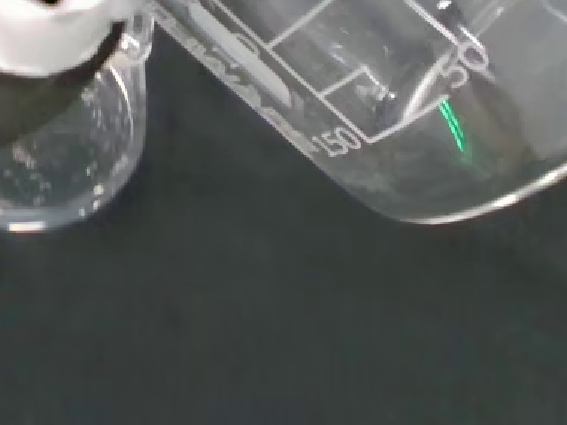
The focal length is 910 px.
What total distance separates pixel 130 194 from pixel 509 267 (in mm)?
108

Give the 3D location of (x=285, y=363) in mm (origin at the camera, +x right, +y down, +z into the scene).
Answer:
(0, 40, 245)

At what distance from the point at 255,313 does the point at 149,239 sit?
0.118 ft

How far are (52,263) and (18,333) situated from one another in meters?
0.021

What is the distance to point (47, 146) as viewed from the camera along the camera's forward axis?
0.256 meters

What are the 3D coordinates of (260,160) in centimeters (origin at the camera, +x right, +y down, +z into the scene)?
(-0.7, -1.5, 26.3)

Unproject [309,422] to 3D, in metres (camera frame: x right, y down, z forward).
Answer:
(0.007, 0.055, 0.241)

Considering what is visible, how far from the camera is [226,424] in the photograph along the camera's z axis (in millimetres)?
238

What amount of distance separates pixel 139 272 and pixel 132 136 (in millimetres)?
41

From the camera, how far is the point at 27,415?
0.233m

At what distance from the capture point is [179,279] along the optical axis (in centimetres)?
24.9

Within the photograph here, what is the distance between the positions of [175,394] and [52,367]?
0.108ft

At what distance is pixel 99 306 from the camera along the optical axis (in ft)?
0.801

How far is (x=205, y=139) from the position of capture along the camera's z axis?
26.3 cm

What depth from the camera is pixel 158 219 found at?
0.254m

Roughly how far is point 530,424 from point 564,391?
13 millimetres

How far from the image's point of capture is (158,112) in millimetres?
264

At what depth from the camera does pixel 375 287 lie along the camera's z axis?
0.255 metres
